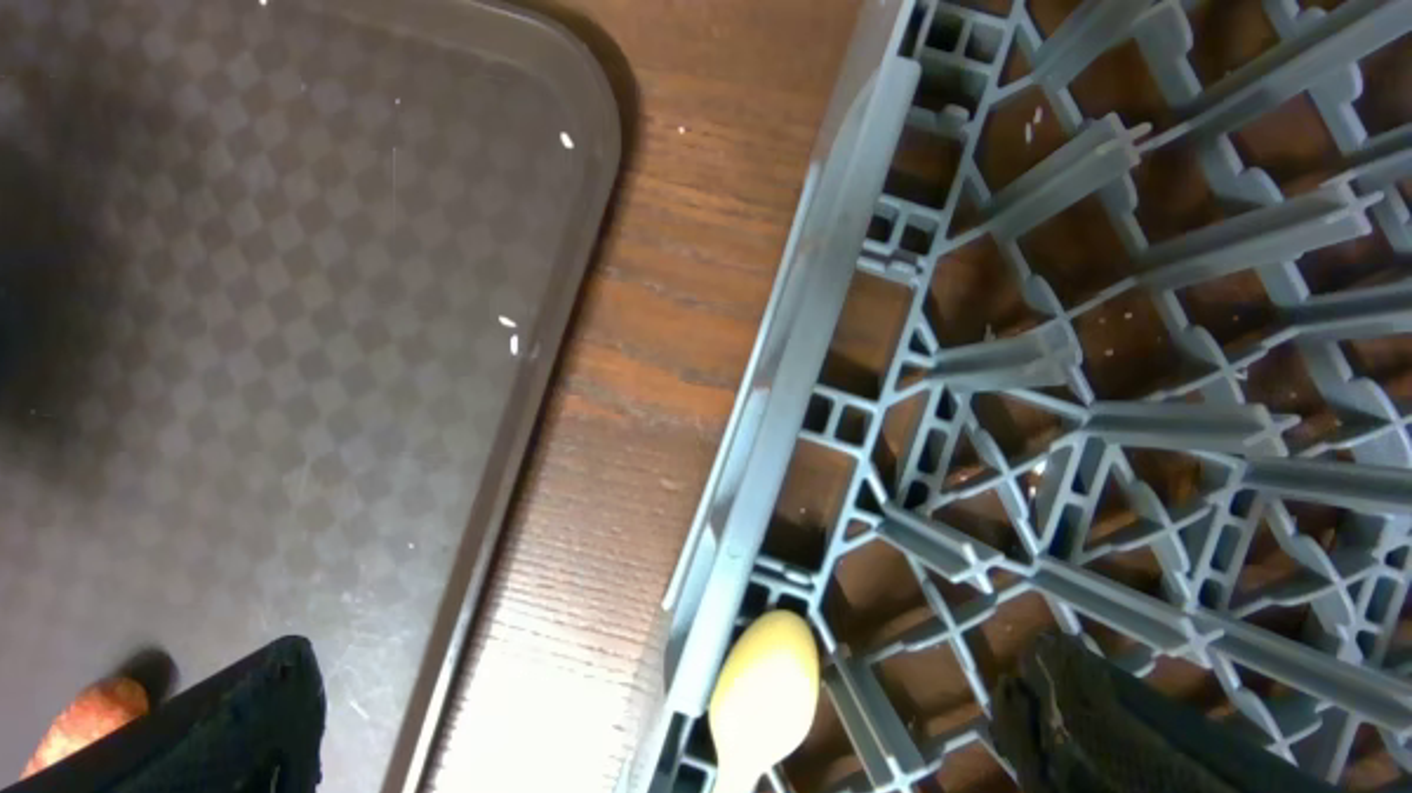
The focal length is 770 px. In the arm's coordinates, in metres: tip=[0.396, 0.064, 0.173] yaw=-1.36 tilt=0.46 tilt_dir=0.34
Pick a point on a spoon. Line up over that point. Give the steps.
Spoon: pixel (766, 690)
Spot straight below the gripper: (685, 536)
Error right in the picture ~ 0.026 m
Error up in the picture ~ -0.046 m
Picture right, in the arm's axes = (cos(yaw), sin(yaw)) = (cos(-1.36), sin(-1.36)) = (0.209, -0.978)
Picture up, in the arm's axes = (-sin(yaw), cos(yaw)) = (0.978, 0.209)
Move = error right * picture right + error up * picture up = 0.026 * (0.209, -0.978) + (-0.046) * (0.978, 0.209) = (-0.040, -0.035) m
New position = tip + move = (0.396, 0.064) + (-0.040, -0.035) = (0.356, 0.029) m
Distance to move = sqrt((-0.040)**2 + (-0.035)**2) = 0.053 m
Lined up to begin with (within 0.02 m)? 0.053 >= 0.02, so no
